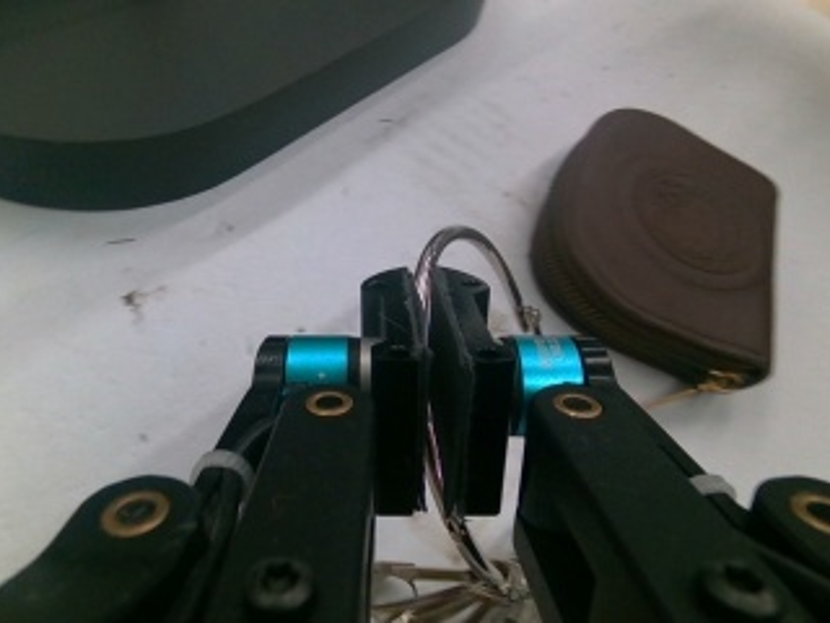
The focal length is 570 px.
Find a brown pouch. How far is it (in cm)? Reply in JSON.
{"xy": [654, 232], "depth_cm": 19.6}
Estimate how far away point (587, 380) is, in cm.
8.6
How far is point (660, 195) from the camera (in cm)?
20.6
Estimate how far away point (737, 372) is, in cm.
18.3
